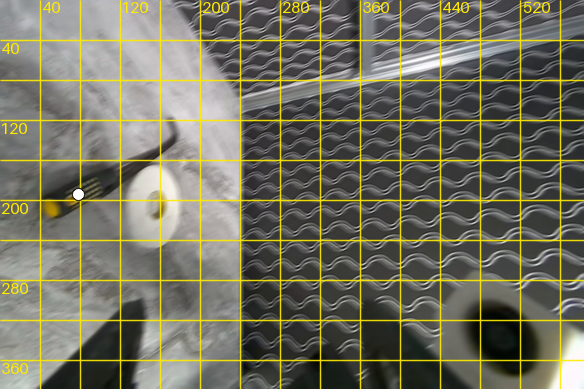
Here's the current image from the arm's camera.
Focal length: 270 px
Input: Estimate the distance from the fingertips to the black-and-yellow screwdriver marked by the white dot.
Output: approximately 0.266 m
